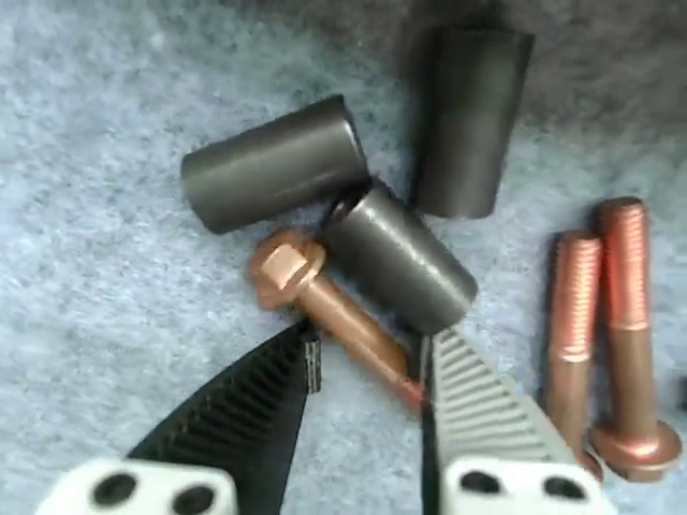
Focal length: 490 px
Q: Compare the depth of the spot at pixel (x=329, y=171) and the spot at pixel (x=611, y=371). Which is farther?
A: the spot at pixel (x=611, y=371)
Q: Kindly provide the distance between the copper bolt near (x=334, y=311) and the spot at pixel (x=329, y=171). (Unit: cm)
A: 3.4 cm
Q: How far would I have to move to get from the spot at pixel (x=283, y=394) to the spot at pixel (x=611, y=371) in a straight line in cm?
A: 8.4 cm
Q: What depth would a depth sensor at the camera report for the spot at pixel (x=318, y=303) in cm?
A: 11.3 cm
